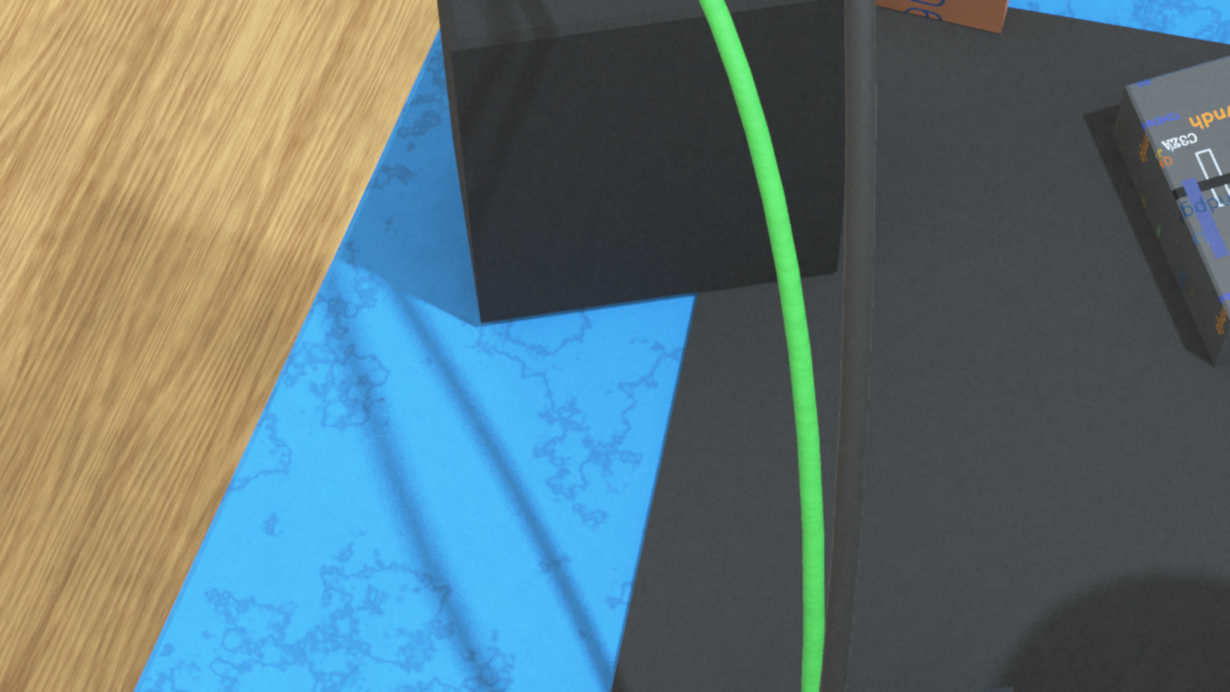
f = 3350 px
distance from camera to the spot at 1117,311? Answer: 35.4 in
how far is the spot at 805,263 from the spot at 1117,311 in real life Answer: 3.4 in
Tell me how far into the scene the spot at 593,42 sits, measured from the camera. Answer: 30.5 in
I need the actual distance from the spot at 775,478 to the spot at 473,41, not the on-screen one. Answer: 6.7 in
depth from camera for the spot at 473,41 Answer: 30.3 in
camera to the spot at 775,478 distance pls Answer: 34.6 in
